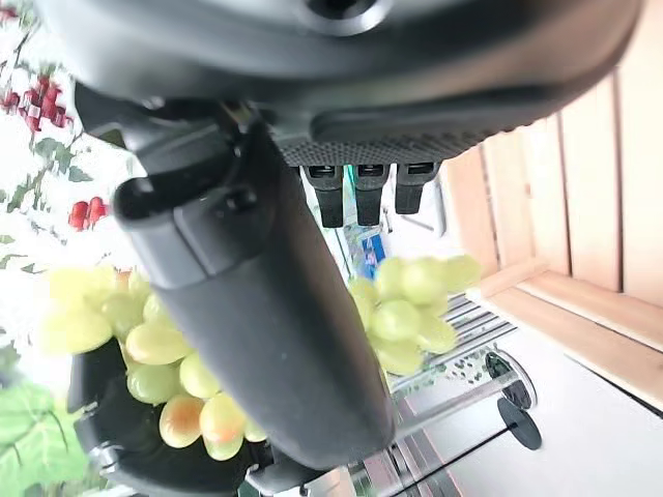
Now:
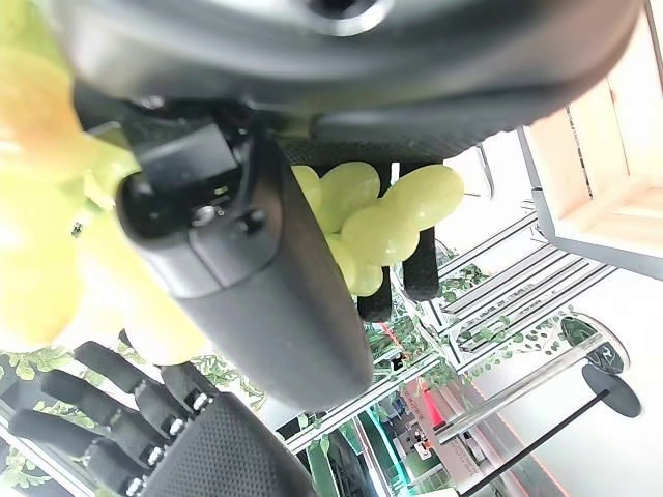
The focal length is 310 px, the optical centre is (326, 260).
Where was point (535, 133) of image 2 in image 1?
[461, 207]
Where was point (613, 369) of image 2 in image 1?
[523, 404]
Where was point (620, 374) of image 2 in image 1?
[527, 410]
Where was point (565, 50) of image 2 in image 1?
on the gripper
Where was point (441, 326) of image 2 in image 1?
hidden
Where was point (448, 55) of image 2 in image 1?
on the gripper
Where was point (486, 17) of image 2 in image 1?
on the gripper
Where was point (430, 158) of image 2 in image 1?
on the gripper
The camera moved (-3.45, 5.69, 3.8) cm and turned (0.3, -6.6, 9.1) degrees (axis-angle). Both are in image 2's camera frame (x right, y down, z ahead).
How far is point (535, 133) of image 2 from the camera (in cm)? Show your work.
Match in image 1: (461, 207)
Lens distortion: small
Corrected for the turn = (461, 207) rotated by (-0.3, 6.6, -9.1) degrees = (495, 181)
Shift in y = 181 − 133 = 48 px
Pixels from centre = 181 − 260 = -79 px
Depth = (focal length × move down − pixels from centre × move ahead) / shift = (310 × 5.69 − (-79) × 3.8) / 48 = (1763.9 − (-300.2)) / 48 = 2064.1 / 48 = 43.0 cm
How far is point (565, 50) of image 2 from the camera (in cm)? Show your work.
Match in image 1: it moves with the camera, so can't triangulate
Depth by eye ≈ 5.1 cm
